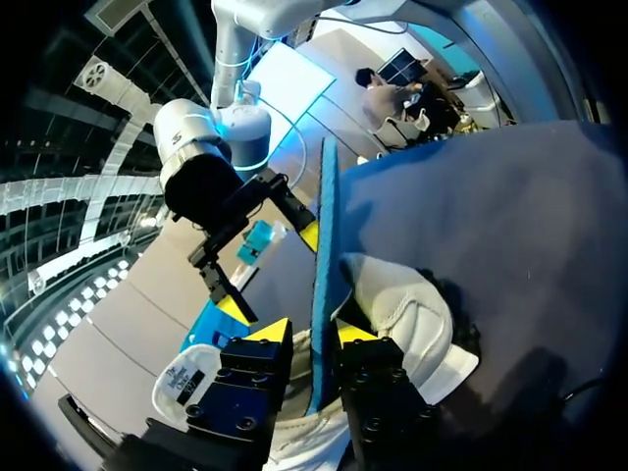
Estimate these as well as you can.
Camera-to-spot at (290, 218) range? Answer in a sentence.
I'd say 18.8 cm.
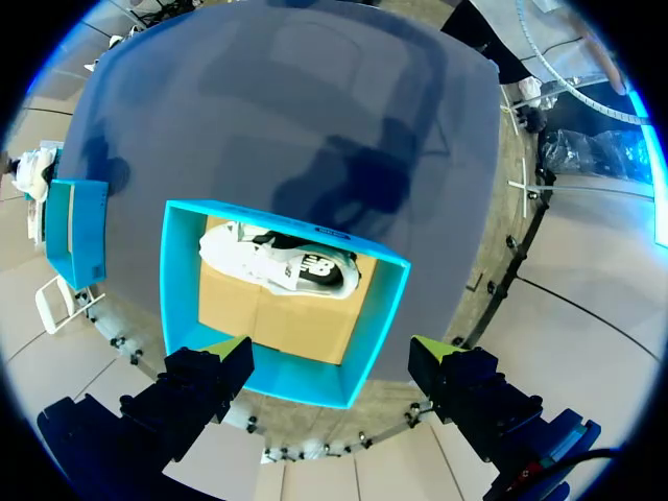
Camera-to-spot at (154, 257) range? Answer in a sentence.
I'd say 41.3 cm.
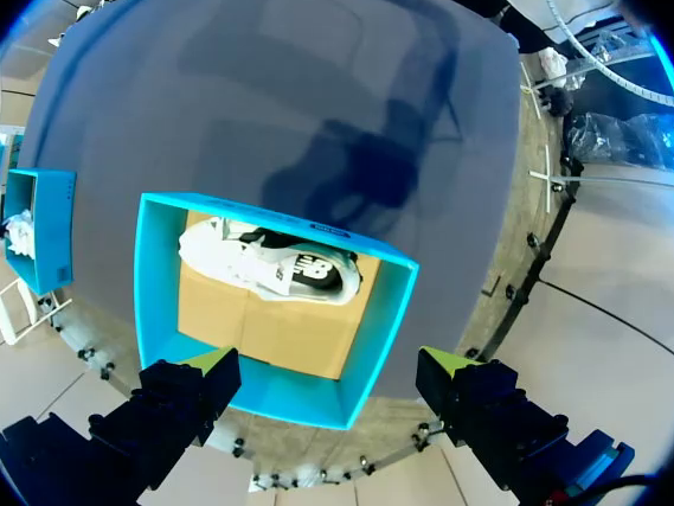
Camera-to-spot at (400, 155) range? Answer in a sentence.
I'd say 40.1 cm.
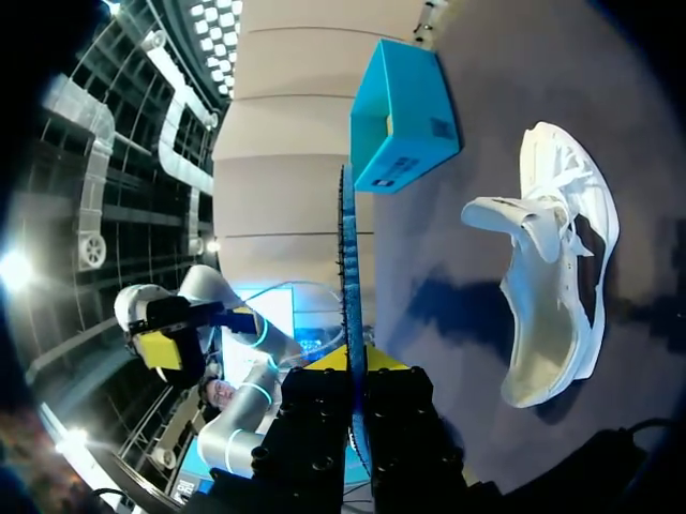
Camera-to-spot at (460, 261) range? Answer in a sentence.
I'd say 39.7 cm.
